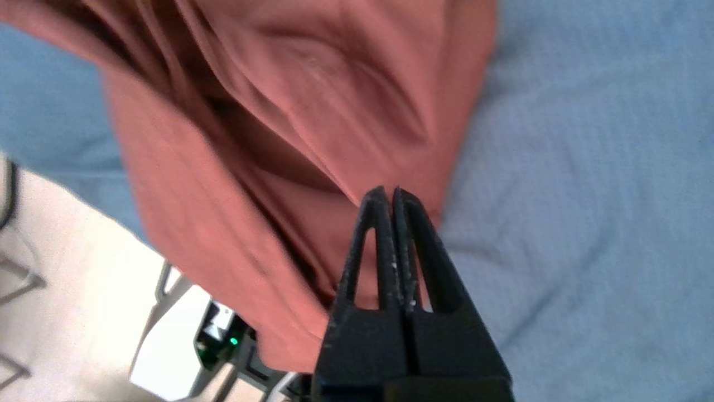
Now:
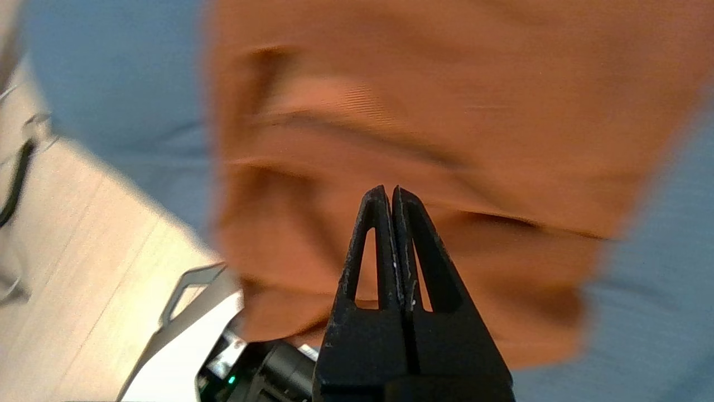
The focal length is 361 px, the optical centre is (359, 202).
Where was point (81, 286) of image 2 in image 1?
[89, 269]
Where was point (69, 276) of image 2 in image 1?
[77, 261]
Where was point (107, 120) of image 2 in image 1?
[35, 140]
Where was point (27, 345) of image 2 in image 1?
[54, 324]
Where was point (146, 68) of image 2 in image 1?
[52, 96]
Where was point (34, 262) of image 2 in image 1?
[45, 252]
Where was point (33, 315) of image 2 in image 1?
[53, 297]
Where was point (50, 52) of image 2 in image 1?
out of view
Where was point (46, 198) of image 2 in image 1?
[42, 192]
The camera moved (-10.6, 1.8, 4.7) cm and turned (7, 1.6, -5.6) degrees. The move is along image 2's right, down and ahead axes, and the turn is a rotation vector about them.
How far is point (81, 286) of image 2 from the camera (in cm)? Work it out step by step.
Same point in image 1: (89, 269)
Lens distortion: small
Without the rotation = (89, 269) rotated by (-7, -1.6, 5.6) degrees = (58, 289)
Parallax in x = 58 − 81 = -23 px
Pixels from centre = 58 − 359 = -301 px
Depth = (focal length × move right − pixels from centre × move ahead) ÷ parallax = (361 × (-10.6) − (-301) × 4.7) ÷ (-23) = (-3826.6 − (-1414.7)) ÷ (-23) = -2411.9 ÷ (-23) = 104.9 cm
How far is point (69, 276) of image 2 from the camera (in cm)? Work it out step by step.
Same point in image 1: (77, 261)
Lens distortion: small
Without the rotation = (77, 261) rotated by (-7, -1.6, 5.6) degrees = (47, 279)
Parallax in x = 47 − 69 = -22 px
Pixels from centre = 47 − 359 = -312 px
Depth = (focal length × move right − pixels from centre × move ahead) ÷ parallax = (361 × (-10.6) − (-312) × 4.7) ÷ (-22) = (-3826.6 − (-1466.4)) ÷ (-22) = -2360.2 ÷ (-22) = 107.3 cm
